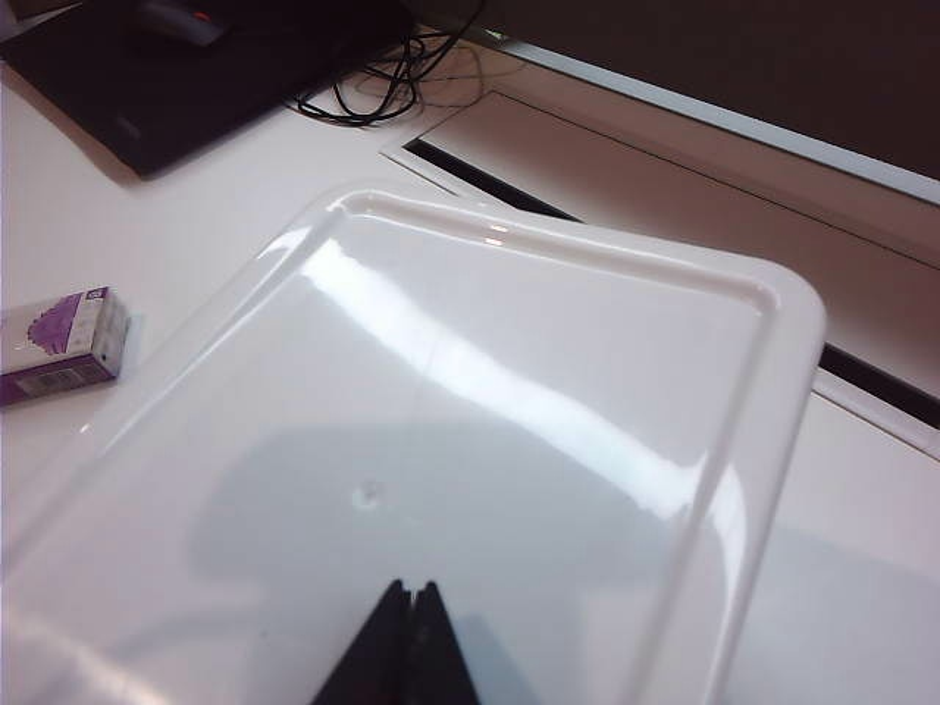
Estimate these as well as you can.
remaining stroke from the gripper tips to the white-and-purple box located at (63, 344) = 0.242 m
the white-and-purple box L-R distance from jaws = left 0.219 m
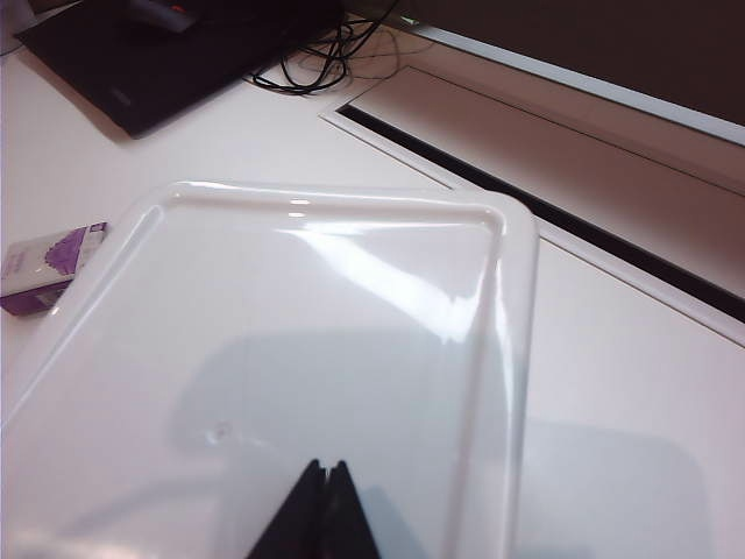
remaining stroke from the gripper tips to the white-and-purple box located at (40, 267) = 0.253 m
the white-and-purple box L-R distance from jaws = left 0.233 m
